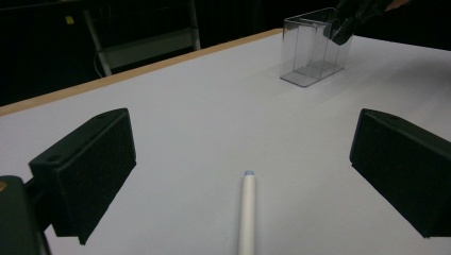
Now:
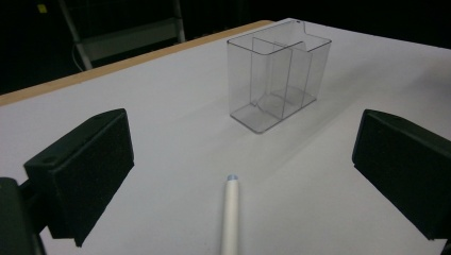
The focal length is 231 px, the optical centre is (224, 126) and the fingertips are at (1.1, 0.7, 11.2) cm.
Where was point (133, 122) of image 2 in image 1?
[152, 122]
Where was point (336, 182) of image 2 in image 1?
[352, 179]
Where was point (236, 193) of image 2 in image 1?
[253, 189]
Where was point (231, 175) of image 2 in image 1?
[248, 171]
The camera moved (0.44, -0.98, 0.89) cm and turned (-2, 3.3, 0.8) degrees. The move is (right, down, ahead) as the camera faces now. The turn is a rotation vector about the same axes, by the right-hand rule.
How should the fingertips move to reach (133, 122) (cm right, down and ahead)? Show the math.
Same point in image 1: (152, 122)
Lens distortion: small
Without the rotation = (152, 122) rotated by (2, -3.3, -0.8) degrees = (137, 115)
Disparity in y = 115 - 122 = -7 px, too small to triangulate
Depth by eye: about 31.5 cm
Right of the camera = (x - centre x) * depth / focal length = (133 - 224) * 31.5 / 231 = -12.4 cm
Down from the camera = (y - centre y) * depth / focal length = (122 - 126) * 31.5 / 231 = -0.5 cm
From the fingertips = (right, down, depth) - fingertips = (-12.4, -0.5, 31.5) - (1.1, 0.7, 11.2) = (-13.5, -1.2, 20.3) cm
Is that point where the fingertips would close? no
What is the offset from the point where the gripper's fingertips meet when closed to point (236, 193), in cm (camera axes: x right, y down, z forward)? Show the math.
Same point in image 1: (253, 189)
Lens distortion: small, but the shift is too small to rely on once the turn is undone
Depth by eye: about 20.6 cm
Right of the camera = (x - centre x) * depth / focal length = (236 - 224) * 20.6 / 231 = 1.1 cm
Down from the camera = (y - centre y) * depth / focal length = (193 - 126) * 20.6 / 231 = 6.0 cm
From the fingertips = (right, down, depth) - fingertips = (1.1, 6.0, 20.6) - (1.1, 0.7, 11.2) = (0.0, 5.3, 9.4) cm
Is that point where the fingertips would close? no
